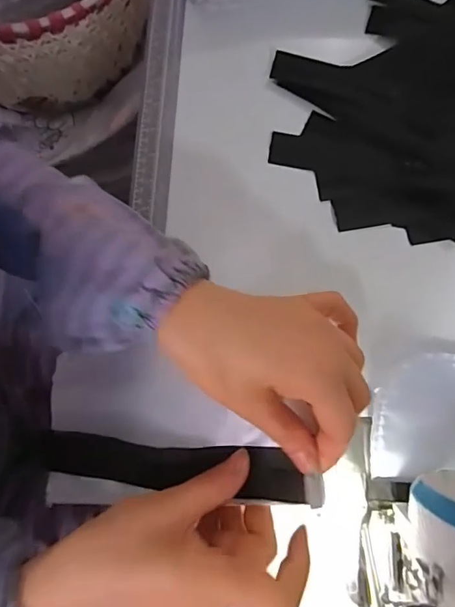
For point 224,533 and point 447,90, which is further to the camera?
point 447,90

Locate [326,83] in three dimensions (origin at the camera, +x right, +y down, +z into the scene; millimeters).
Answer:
(87, -200, 430)

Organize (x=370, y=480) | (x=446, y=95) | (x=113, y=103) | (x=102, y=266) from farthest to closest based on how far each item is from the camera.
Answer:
(x=113, y=103) > (x=446, y=95) > (x=370, y=480) > (x=102, y=266)

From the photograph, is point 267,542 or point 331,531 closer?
point 267,542

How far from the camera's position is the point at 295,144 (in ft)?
1.392

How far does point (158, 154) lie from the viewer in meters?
0.411

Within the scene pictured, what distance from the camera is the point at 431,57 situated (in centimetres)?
42.7

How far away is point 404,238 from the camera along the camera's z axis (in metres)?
0.419

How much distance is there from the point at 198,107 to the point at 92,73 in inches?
12.83

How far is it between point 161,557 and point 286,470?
0.090 meters

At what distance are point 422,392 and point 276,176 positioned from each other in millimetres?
208

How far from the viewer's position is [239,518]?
32.5cm

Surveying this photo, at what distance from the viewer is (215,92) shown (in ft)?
1.364

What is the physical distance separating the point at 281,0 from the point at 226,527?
0.433 metres

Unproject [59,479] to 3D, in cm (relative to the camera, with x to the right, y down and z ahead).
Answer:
(-13.0, 13.3, 36.6)

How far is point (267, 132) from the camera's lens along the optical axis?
0.419 metres

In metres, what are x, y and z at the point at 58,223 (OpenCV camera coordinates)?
(-0.106, -0.050, 0.284)

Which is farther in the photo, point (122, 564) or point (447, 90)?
point (447, 90)

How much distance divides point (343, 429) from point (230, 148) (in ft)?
0.830

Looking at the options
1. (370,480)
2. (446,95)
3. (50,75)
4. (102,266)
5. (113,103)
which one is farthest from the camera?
(113,103)

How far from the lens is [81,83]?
64.9 cm

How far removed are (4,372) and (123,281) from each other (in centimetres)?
28.7

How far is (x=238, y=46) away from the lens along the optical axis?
43.2 cm
